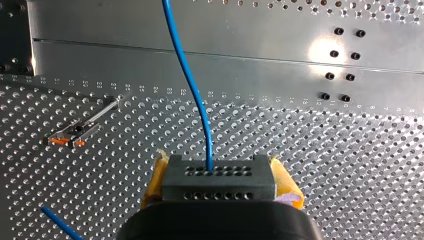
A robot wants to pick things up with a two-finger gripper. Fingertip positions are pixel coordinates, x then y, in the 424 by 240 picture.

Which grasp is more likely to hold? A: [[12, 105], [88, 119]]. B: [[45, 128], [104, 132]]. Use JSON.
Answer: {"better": "B", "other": "slips"}

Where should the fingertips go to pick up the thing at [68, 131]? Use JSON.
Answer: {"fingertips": [[72, 110], [77, 153]]}

